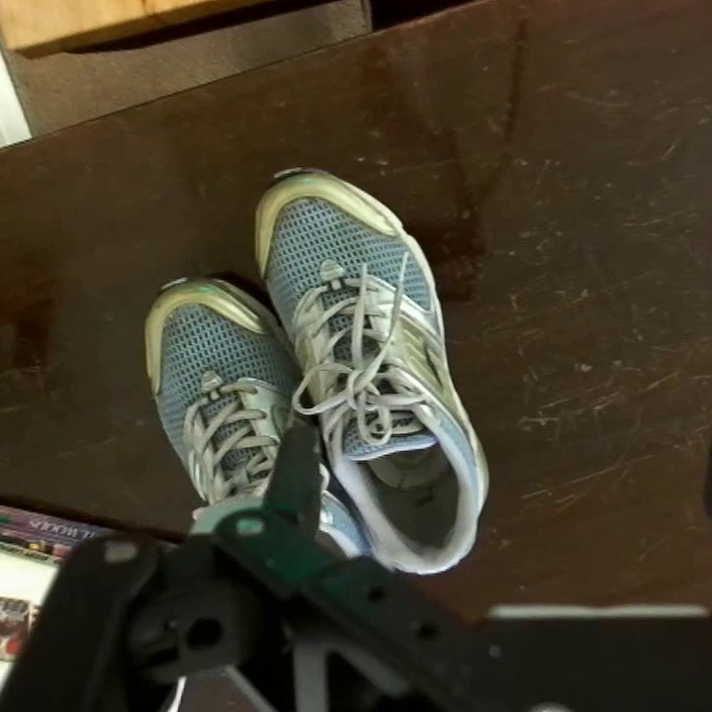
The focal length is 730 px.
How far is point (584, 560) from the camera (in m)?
0.53
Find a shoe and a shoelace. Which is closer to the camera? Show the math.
Shoe: pixel (344, 270), depth ≈ 44.1 cm
Shoelace: pixel (362, 403), depth ≈ 39.3 cm
Comparison: 39.3 < 44.1
Answer: shoelace
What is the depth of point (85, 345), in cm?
51.9
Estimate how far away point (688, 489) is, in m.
0.52
